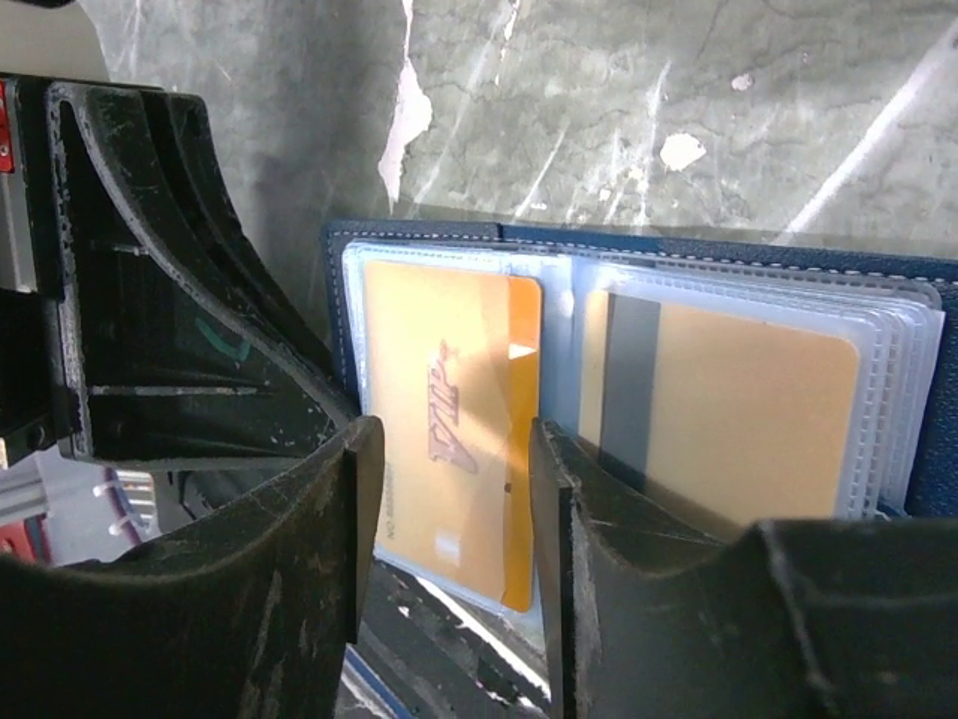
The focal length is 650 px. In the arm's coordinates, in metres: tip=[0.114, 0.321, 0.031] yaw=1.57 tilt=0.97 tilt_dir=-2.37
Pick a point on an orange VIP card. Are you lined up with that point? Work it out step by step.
Orange VIP card: at (452, 318)
Where the gripper would land, going straight down: (495, 424)
Error right in the picture ≈ -0.013 m
Error up in the picture ≈ 0.024 m
Picture right, in the arm's axes = (cos(yaw), sin(yaw)) = (cos(1.57), sin(1.57)) = (0.001, 1.000)
Picture up, in the arm's axes = (-sin(yaw), cos(yaw)) = (-1.000, 0.001)
Move = error right × picture right + error up × picture up = -0.013 × (0.001, 1.000) + 0.024 × (-1.000, 0.001) = (-0.024, -0.013) m
Target = tip + move = (0.114, 0.321) + (-0.024, -0.013) = (0.090, 0.308) m
Length of the move = √((-0.024)² + (-0.013)²) = 0.027 m
Lined up (within 0.02 m)? 0.027 ≥ 0.02, so no
